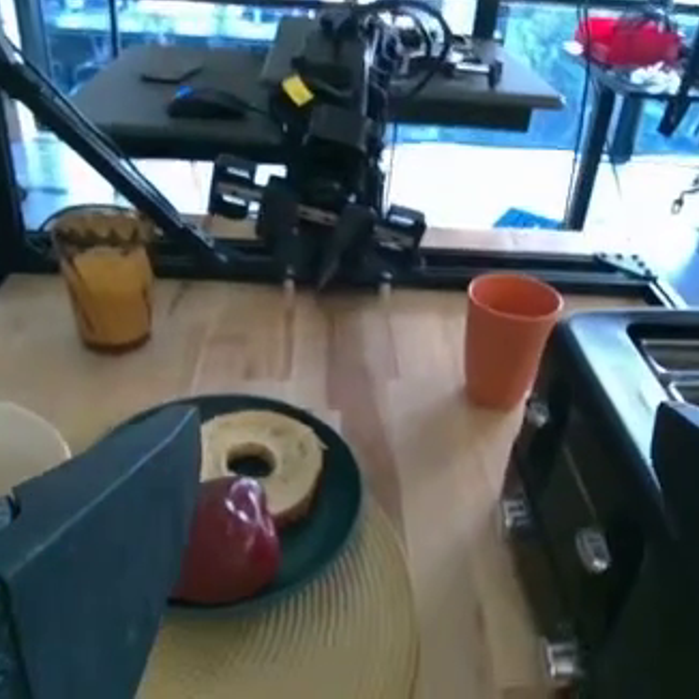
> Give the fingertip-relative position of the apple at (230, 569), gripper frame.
left by 8.7 centimeters, down by 21.1 centimeters and forward by 21.7 centimeters
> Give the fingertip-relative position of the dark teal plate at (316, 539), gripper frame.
left by 4.5 centimeters, down by 24.8 centimeters and forward by 28.9 centimeters
